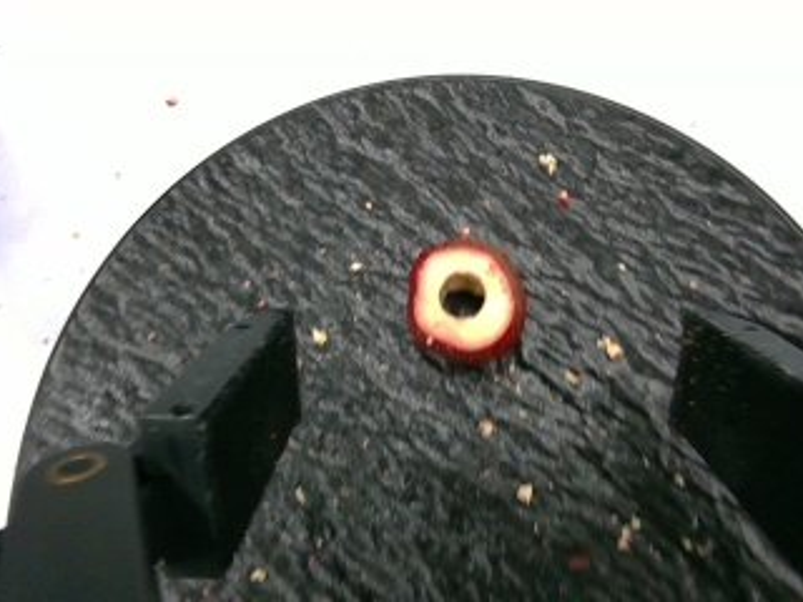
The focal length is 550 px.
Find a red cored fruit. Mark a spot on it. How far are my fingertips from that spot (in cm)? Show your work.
Where the fingertips would meet: at (481, 332), depth ≈ 11.2 cm
Red cored fruit: at (467, 307), depth ≈ 13.2 cm
Forward = object depth − fingertip depth = 13.2 − 11.2 = 2.0 cm
Right of the fingertips ≈ -0.2 cm
Down from the fingertips ≈ -0.5 cm
Distance = √(forward² + right² + down²) = √(2.0² + (-0.2)² + (-0.5)²) = 2.1 cm
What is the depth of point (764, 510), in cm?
7.6
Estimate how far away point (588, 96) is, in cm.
14.4
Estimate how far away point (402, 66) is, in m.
0.181
